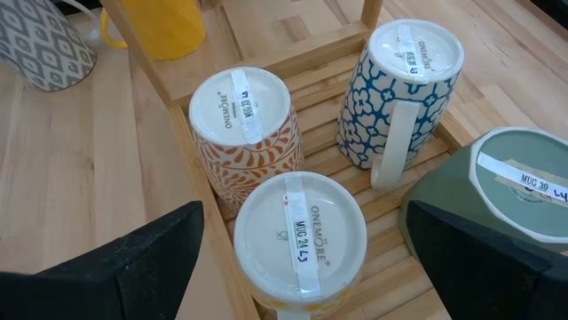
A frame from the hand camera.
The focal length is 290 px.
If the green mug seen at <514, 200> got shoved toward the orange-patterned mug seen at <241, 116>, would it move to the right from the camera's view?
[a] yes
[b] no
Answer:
[b]
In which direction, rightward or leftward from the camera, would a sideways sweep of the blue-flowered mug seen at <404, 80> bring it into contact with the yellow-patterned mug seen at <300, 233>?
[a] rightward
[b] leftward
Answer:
[b]
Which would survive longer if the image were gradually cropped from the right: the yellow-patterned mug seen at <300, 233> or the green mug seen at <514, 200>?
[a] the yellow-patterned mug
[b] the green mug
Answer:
[a]
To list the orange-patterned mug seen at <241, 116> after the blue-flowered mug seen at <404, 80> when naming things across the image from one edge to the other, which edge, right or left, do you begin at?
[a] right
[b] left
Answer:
[a]
